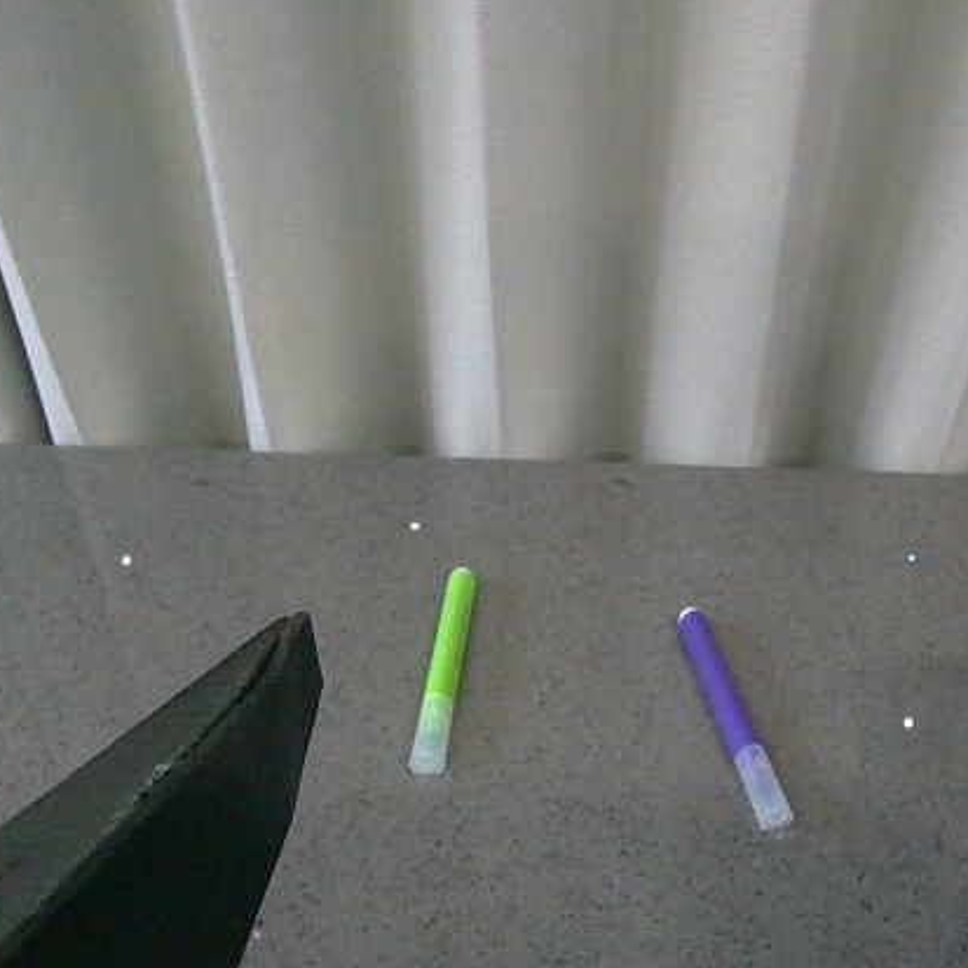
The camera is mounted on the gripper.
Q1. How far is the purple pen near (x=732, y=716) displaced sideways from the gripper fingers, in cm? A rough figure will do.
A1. Maybe 6 centimeters right.

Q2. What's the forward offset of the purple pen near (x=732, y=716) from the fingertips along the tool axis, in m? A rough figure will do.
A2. 0.26 meters.

